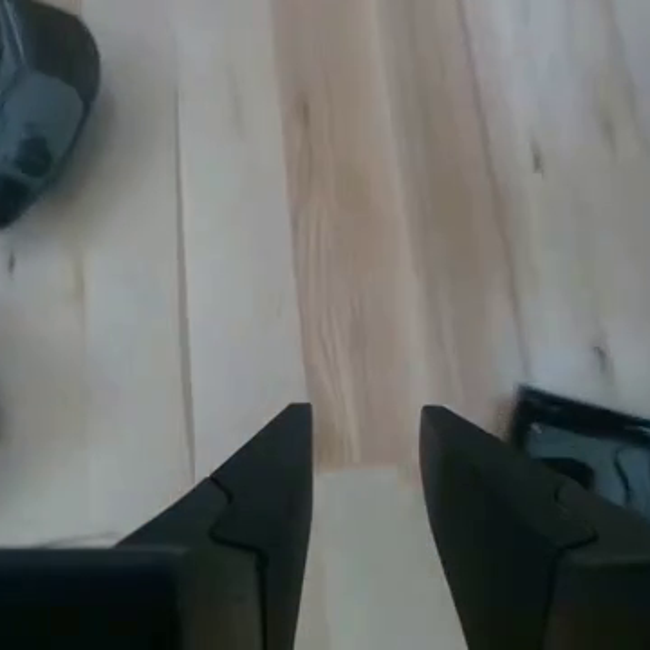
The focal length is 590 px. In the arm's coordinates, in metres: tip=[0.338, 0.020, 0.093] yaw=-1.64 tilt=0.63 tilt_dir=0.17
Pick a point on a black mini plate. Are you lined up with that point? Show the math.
Black mini plate: pixel (4, 91)
Spot straight below the gripper: (389, 454)
Gap right in the picture ≈ -0.161 m
Gap up in the picture ≈ 0.155 m
Picture right, in the arm's axes = (cos(yaw), sin(yaw)) = (cos(-1.64), sin(-1.64)) = (-0.069, -0.998)
Picture up, in the arm's axes = (-sin(yaw), cos(yaw)) = (0.998, -0.069)
Move = gap right * picture right + gap up * picture up = -0.161 * (-0.069, -0.998) + 0.155 * (0.998, -0.069) = (0.166, 0.150) m
Goal = tip + move = (0.338, 0.020) + (0.166, 0.150) = (0.504, 0.170) m
Length of the move = sqrt(0.166^2 + 0.150^2) = 0.224 m
Lined up (within 0.02 m)? 0.224 >= 0.02, so no
